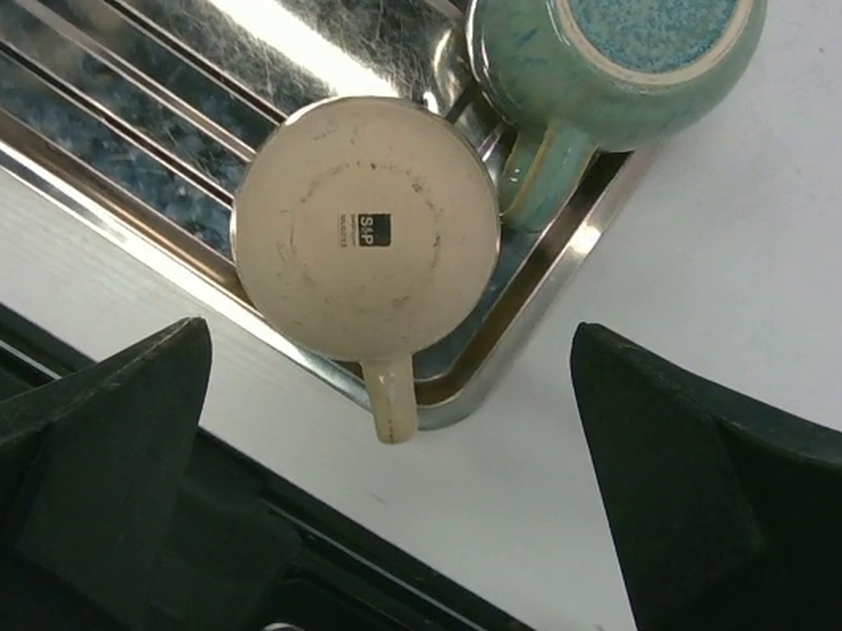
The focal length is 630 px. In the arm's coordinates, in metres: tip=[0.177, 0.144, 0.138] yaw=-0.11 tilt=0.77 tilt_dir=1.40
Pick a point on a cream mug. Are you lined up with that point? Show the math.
Cream mug: at (365, 235)
Where the gripper would land if lowered straight down: (382, 295)
Offset right in the picture ≈ -0.005 m
Offset up in the picture ≈ 0.020 m
Picture right, in the arm's axes = (cos(yaw), sin(yaw)) = (cos(-0.11), sin(-0.11)) = (0.994, -0.110)
Picture up, in the arm's axes = (-sin(yaw), cos(yaw)) = (0.110, 0.994)
Move = offset right × picture right + offset up × picture up = -0.005 × (0.994, -0.110) + 0.020 × (0.110, 0.994) = (-0.003, 0.020) m
Target = tip + move = (0.177, 0.144) + (-0.003, 0.020) = (0.174, 0.164) m
Distance to move = √((-0.003)² + 0.020²) = 0.02022 m
Lined up (within 0.02 m)? 0.02022 ≥ 0.02, so no
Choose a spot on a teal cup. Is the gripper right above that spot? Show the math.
Teal cup: at (616, 13)
Where the gripper would land if lowered straight down: (382, 295)
Offset right in the picture ≈ 0.076 m
Offset up in the picture ≈ 0.092 m
Picture right, in the arm's axes = (cos(yaw), sin(yaw)) = (cos(-0.11), sin(-0.11)) = (0.994, -0.110)
Picture up, in the arm's axes = (-sin(yaw), cos(yaw)) = (0.110, 0.994)
Move = offset right × picture right + offset up × picture up = 0.076 × (0.994, -0.110) + 0.092 × (0.110, 0.994) = (0.086, 0.083) m
Target = tip + move = (0.177, 0.144) + (0.086, 0.083) = (0.263, 0.227) m
Distance to move = √(0.086² + 0.083²) = 0.120 m
Lined up (within 0.02 m)? 0.120 ≥ 0.02, so no
